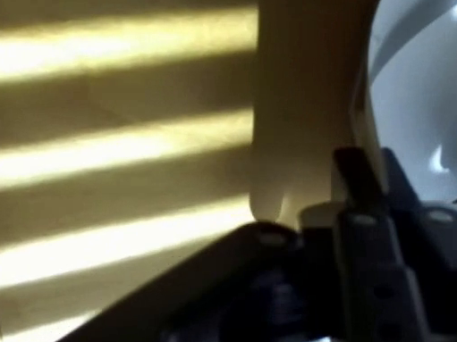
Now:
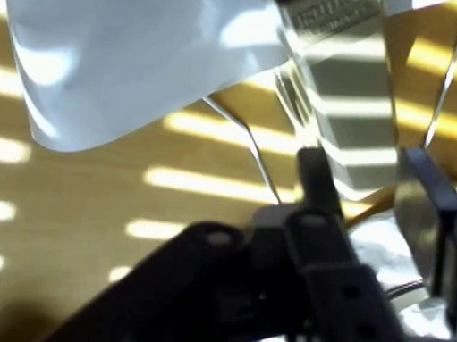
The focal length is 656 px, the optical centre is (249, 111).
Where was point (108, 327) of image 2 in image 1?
on the gripper
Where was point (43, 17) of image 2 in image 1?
out of view
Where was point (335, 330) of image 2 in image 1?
on the gripper
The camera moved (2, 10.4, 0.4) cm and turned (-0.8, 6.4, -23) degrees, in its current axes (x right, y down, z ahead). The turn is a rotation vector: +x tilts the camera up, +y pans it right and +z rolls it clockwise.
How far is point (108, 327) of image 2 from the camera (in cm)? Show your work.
Match in image 1: it moves with the camera, so can't triangulate
Depth ≈ 9.6 cm
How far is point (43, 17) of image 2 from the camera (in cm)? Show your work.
Match in image 1: out of view, so can't triangulate
Depth ≈ 18.5 cm
